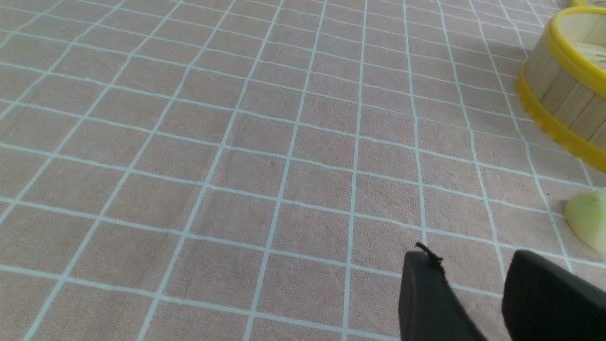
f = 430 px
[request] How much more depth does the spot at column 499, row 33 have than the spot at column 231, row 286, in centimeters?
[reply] approx. 32.3 centimeters
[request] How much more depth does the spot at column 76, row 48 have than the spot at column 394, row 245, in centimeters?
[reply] approx. 8.8 centimeters
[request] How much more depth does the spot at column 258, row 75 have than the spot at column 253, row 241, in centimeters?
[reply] approx. 12.8 centimeters
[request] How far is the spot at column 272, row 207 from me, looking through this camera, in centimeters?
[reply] approx. 28.1 centimeters
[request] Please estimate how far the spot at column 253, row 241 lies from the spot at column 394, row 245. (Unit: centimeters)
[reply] approx. 9.1 centimeters
